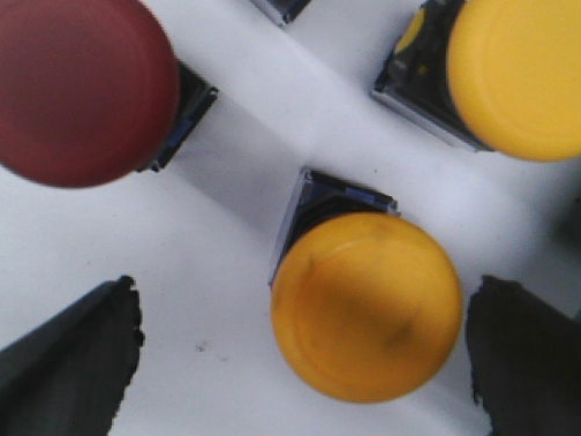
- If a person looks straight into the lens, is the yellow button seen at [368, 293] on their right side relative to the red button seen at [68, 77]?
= no
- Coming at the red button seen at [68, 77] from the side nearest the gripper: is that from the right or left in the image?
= right
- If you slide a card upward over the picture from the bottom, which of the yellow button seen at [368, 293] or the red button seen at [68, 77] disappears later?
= the red button
